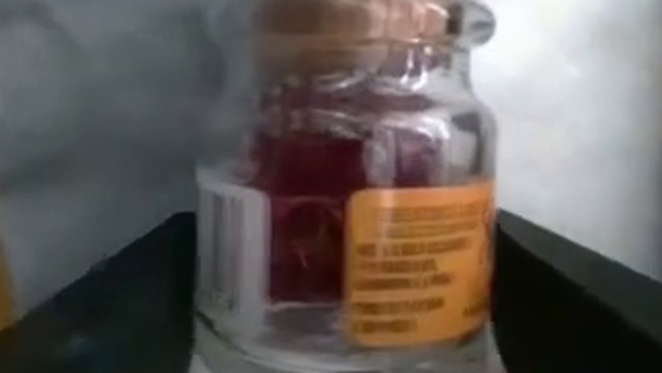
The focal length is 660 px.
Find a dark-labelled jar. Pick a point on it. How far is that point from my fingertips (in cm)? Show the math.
Where the fingertips would meet: at (334, 246), depth ≈ 10.9 cm
Dark-labelled jar: at (345, 167), depth ≈ 7.7 cm
Ahead = object depth - fingertip depth = 7.7 - 10.9 = -3.2 cm
Right of the fingertips ≈ -0.2 cm
Down from the fingertips ≈ -1.5 cm
Total distance = √(ahead² + right² + down²) = √((-3.2)² + (-0.2)² + (-1.5)²) = 3.5 cm
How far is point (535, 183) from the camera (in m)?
0.11
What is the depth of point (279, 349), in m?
0.08
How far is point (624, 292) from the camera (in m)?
0.07
